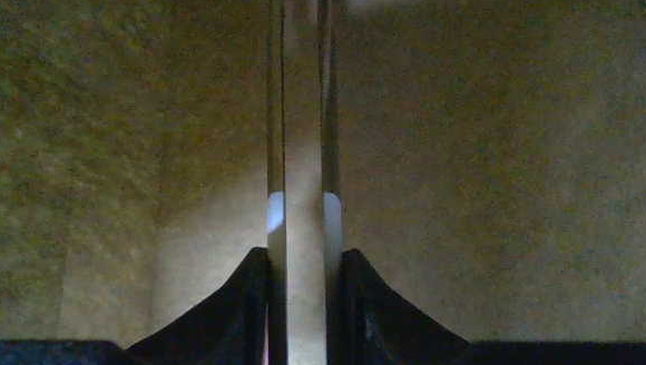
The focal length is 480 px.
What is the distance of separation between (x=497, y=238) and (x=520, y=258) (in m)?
0.011

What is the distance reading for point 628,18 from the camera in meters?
0.173

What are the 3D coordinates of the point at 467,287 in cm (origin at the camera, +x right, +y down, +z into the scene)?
(5.8, 4.2, 19.2)

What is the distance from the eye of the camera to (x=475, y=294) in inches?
7.48

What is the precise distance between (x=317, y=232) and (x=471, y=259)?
9.4 cm

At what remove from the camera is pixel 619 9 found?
17.5cm

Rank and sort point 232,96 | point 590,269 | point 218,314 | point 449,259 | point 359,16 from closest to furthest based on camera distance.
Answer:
point 218,314 → point 590,269 → point 449,259 → point 359,16 → point 232,96

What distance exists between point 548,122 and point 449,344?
136 mm

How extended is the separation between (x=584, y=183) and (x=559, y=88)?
0.037 metres

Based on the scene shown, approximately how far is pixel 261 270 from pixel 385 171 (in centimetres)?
10.6

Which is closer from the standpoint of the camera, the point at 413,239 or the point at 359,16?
the point at 413,239

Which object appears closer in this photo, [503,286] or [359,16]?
[503,286]

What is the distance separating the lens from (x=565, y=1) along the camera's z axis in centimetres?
18.5

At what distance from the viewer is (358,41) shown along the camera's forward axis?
22.7cm

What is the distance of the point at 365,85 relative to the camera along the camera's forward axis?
222 millimetres

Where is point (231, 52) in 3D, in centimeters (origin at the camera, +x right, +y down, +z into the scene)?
(-4.8, -6.8, 25.5)

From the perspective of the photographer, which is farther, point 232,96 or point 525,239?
point 232,96

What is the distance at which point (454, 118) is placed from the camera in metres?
0.203

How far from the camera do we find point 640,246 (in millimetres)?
165

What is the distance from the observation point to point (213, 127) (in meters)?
0.248

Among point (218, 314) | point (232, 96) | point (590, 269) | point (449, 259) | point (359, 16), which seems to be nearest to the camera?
point (218, 314)

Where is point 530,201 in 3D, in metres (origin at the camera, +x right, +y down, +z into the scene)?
(0.080, 0.008, 0.185)
